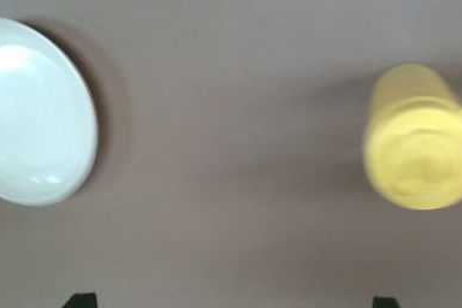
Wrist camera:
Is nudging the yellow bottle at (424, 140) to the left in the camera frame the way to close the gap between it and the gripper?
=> yes
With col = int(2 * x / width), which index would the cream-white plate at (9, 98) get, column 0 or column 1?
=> column 0
